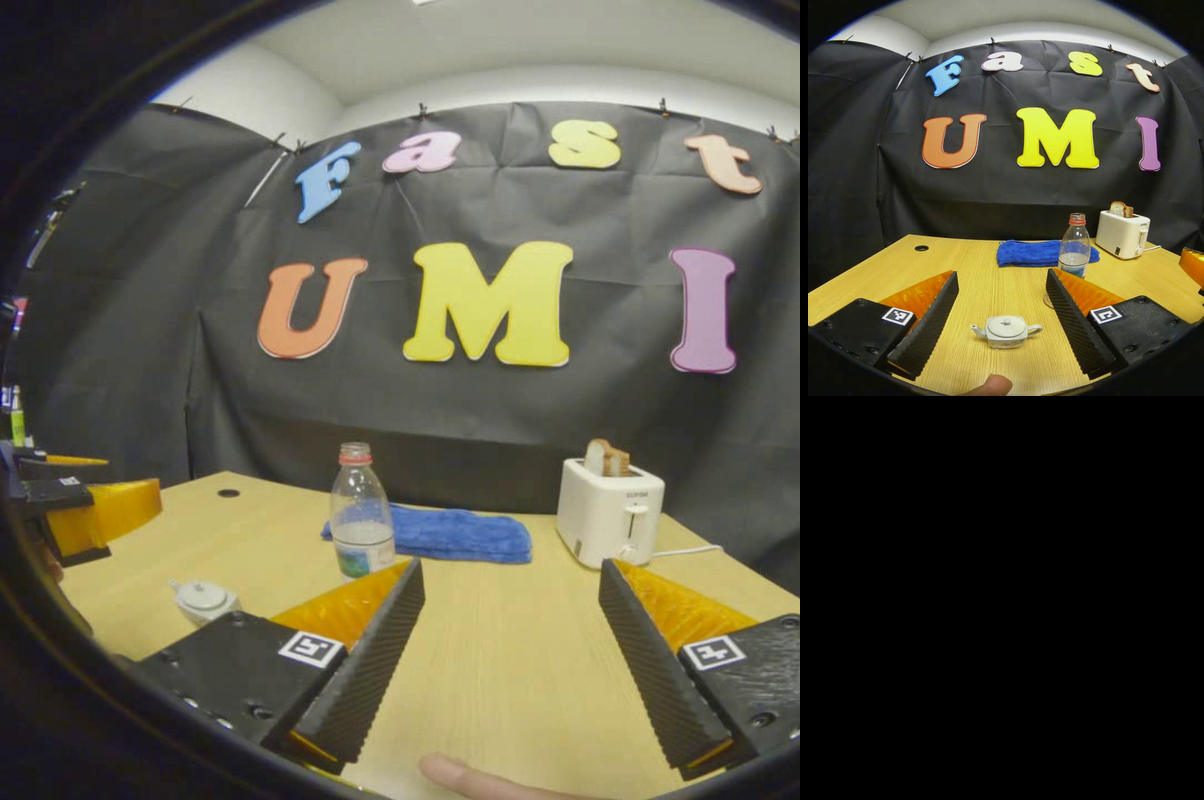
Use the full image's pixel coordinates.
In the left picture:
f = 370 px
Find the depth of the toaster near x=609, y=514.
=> 15.7 inches
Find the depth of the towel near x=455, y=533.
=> 21.8 inches
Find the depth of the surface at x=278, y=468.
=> 37.9 inches
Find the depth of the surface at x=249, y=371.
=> 39.6 inches
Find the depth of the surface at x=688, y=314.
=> 18.7 inches
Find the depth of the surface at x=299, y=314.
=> 37.3 inches
